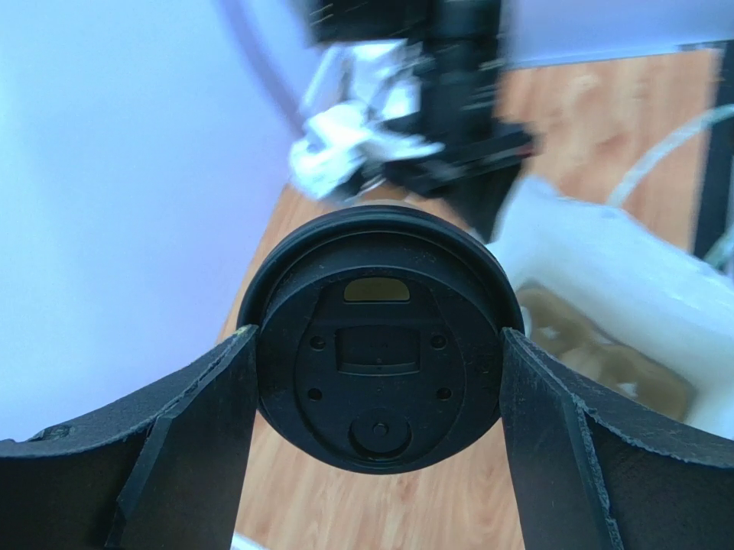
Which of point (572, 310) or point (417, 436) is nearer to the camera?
point (417, 436)

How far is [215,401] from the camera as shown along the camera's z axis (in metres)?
0.104

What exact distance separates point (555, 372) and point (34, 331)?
0.721m

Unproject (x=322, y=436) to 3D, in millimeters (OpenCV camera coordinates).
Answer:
(-14, 49, 151)

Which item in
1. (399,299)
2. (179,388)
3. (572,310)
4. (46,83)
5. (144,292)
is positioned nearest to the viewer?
(179,388)

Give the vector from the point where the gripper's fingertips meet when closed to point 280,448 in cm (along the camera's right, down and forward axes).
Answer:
(-13.2, 23.5, 58.4)

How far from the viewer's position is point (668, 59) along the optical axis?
70.3cm

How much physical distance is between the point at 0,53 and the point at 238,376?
66.6cm

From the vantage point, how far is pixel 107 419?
81 millimetres

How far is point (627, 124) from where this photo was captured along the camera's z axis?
68.9 centimetres

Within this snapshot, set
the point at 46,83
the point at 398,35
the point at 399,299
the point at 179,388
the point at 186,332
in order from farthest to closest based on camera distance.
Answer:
the point at 186,332, the point at 46,83, the point at 398,35, the point at 399,299, the point at 179,388

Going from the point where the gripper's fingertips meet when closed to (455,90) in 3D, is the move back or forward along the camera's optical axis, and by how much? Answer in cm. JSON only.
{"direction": "forward", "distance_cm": 13.6}

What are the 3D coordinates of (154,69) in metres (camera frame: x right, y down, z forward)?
(-0.312, -0.302, 0.741)

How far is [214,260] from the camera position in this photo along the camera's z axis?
0.877m

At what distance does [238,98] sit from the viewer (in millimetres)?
877

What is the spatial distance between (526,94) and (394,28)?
60.7 cm

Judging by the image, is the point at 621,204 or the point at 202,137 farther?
the point at 202,137

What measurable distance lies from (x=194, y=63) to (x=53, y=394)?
53.4cm

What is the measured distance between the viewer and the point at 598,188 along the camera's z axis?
26.36 inches

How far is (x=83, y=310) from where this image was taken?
27.49 inches

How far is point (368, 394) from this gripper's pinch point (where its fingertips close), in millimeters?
16

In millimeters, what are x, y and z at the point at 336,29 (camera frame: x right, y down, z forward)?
(-15, -126, 256)

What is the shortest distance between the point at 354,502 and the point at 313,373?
0.568 metres

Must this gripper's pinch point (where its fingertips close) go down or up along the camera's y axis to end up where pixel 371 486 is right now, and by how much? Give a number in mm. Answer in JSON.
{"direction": "down", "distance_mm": 255}

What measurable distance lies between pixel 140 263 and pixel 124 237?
0.048m

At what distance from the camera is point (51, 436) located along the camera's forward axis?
73mm

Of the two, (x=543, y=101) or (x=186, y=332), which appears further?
(x=186, y=332)
